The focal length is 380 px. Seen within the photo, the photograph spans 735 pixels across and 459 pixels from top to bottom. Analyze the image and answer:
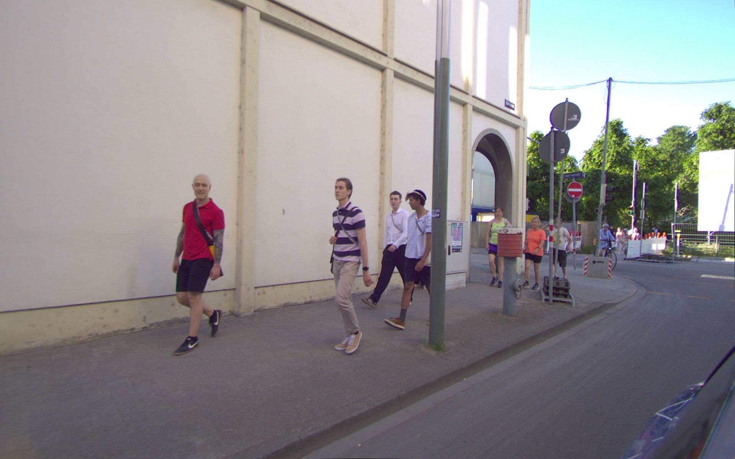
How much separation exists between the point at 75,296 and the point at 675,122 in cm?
8593

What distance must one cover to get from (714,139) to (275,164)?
109 feet

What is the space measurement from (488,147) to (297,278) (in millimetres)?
8170

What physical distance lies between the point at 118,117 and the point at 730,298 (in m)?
11.8

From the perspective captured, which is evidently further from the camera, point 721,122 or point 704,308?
point 721,122

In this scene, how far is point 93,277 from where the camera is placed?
161 inches

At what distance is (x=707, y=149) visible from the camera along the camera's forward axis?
942 inches

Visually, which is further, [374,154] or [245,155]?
[374,154]

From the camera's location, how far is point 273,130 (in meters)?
5.59

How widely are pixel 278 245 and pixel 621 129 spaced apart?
35173 mm

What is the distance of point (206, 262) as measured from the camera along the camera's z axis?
402cm

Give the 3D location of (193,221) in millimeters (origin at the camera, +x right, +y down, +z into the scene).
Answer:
(-1800, -40, 4045)

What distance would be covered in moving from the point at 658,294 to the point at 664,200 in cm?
3390

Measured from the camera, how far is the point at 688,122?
64003 millimetres

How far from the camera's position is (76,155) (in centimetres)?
400

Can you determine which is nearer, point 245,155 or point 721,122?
point 245,155

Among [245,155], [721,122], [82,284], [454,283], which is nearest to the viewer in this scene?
[82,284]

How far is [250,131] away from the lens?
5.21 metres

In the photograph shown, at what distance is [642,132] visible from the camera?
3637 cm

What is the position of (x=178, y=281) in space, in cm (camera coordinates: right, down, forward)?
(-206, 61, 424)

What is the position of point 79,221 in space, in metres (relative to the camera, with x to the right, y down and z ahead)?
(-2.99, -0.04, 4.02)

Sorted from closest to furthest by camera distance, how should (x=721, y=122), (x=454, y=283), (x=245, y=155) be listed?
1. (x=245, y=155)
2. (x=454, y=283)
3. (x=721, y=122)

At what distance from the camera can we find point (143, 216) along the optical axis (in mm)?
4431
